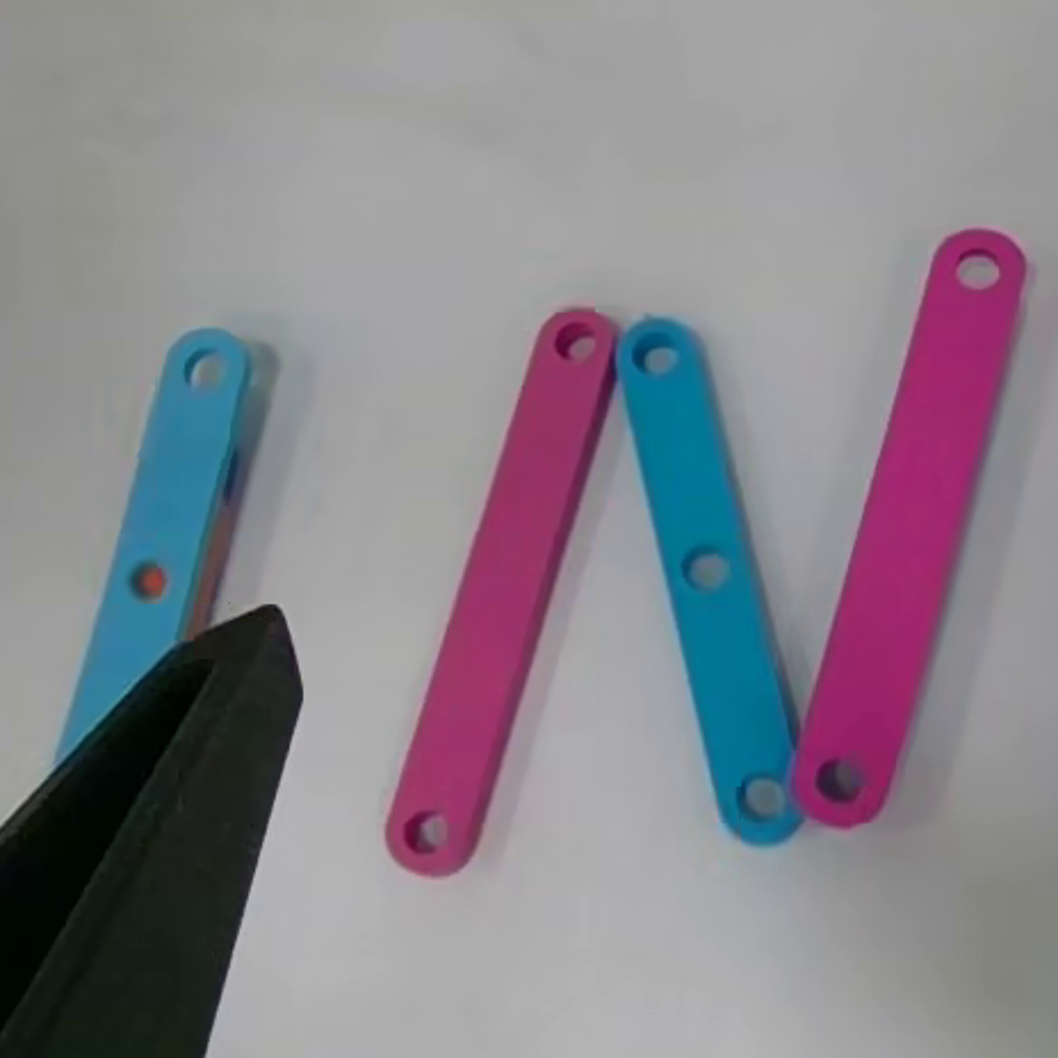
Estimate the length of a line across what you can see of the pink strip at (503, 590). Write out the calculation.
True size ~ 12.8 cm
Endpoints: (420, 871), (587, 312)
Apparent size = sqrt((587 - 420)**2 + (871 - 312)**2) = 583 px
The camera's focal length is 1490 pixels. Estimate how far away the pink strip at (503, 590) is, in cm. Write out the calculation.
Distance from the camera = focal length * true size / apparent size = 1490 * 12.8 / 583 = 32.7 cm
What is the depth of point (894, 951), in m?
0.289
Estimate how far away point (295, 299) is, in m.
0.346
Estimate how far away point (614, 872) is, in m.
0.301
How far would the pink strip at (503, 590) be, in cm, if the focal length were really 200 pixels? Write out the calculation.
Distance from the camera = focal length * true size / apparent size = 200 * 12.8 / 583 = 4.4 cm
